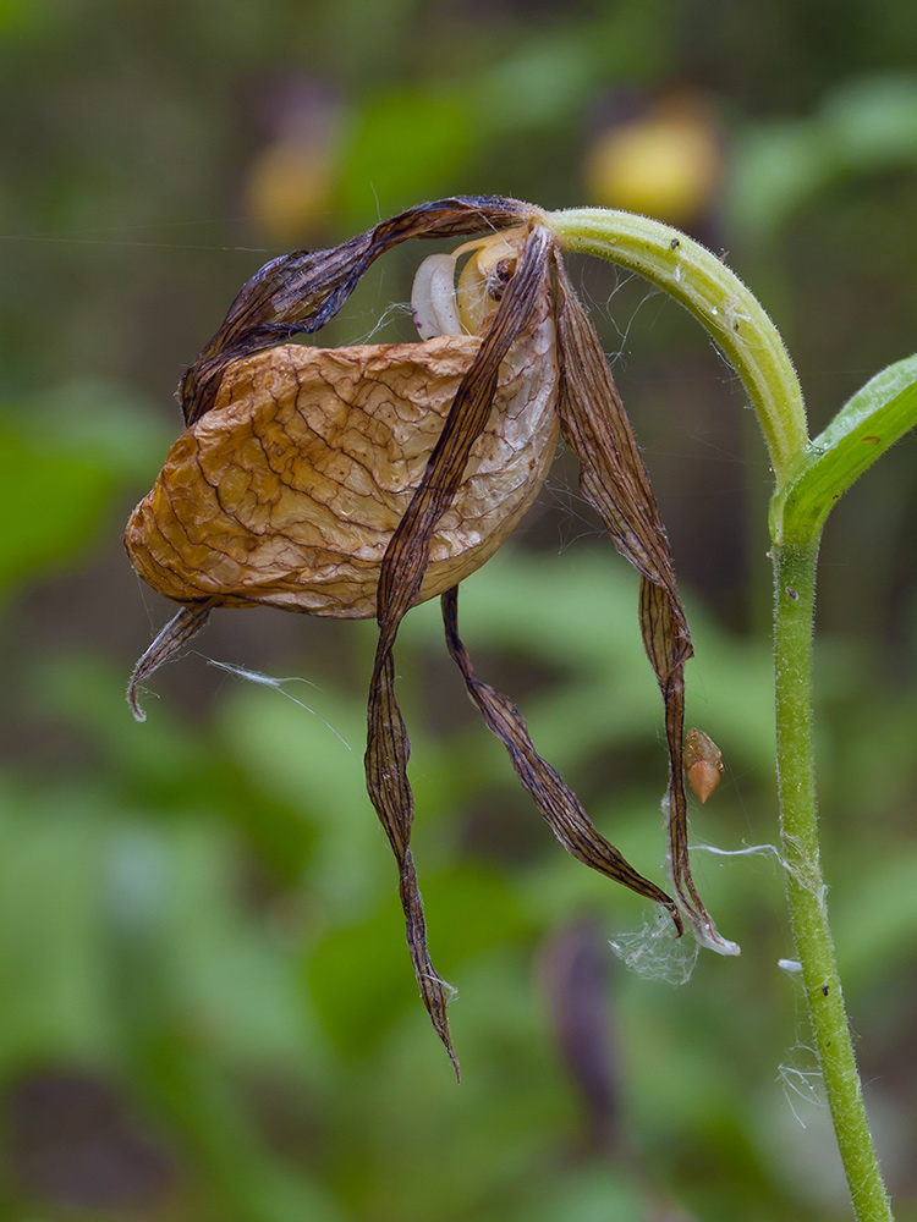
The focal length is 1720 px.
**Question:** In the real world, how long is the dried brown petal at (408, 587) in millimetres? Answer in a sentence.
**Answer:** Measured along its longest side, the dried brown petal at (408, 587) is about 52 mm.

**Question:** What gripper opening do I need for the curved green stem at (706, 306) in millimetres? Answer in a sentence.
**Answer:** The curved green stem at (706, 306) has a width of 3 mm.

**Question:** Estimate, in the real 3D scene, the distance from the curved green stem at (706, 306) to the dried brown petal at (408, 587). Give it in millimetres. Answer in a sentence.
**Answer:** The direct distance between the curved green stem at (706, 306) and the dried brown petal at (408, 587) works out to 24 mm.

